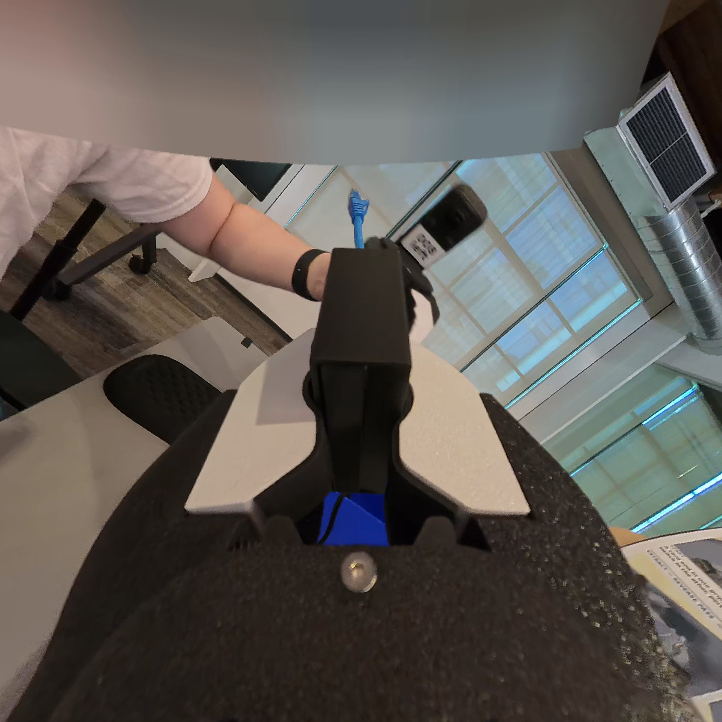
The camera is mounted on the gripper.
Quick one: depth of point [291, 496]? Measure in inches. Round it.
3
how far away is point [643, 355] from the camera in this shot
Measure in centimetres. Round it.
295
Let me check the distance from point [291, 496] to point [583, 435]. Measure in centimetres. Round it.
401
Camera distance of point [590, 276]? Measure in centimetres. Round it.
305
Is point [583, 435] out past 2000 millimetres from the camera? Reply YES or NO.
YES
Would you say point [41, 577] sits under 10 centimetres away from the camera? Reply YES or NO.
NO
